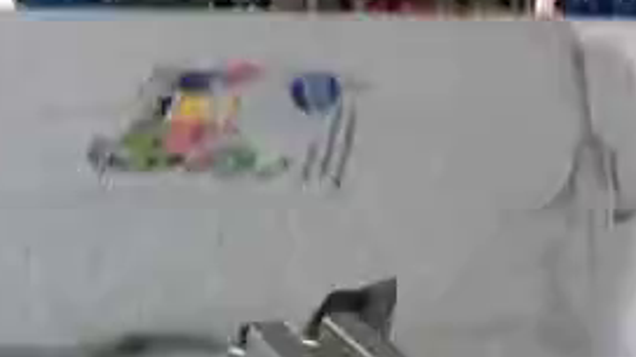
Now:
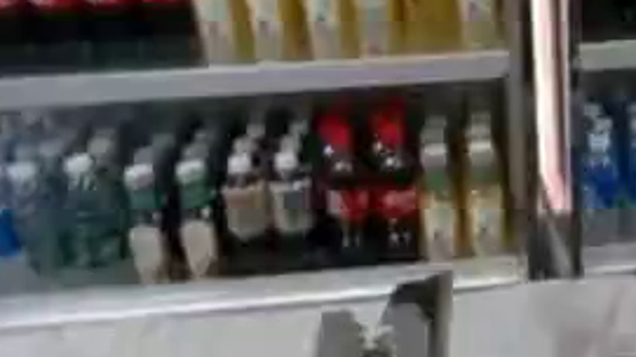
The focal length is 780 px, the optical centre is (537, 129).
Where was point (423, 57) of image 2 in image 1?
out of view
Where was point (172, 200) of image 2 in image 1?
out of view
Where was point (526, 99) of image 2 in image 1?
out of view
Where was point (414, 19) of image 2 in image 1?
out of view
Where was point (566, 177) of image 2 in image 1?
out of view
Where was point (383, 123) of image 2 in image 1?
out of view
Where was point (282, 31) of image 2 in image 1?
out of view
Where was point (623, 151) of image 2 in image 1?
out of view
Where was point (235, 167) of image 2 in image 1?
out of view
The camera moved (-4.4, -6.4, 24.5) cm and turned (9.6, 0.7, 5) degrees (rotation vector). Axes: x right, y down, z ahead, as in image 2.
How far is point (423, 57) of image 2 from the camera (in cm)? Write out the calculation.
Match in image 1: out of view, so can't triangulate
Estimated depth ≈ 109.7 cm
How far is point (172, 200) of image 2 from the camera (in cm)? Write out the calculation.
Match in image 1: out of view, so can't triangulate
Estimated depth ≈ 117.0 cm
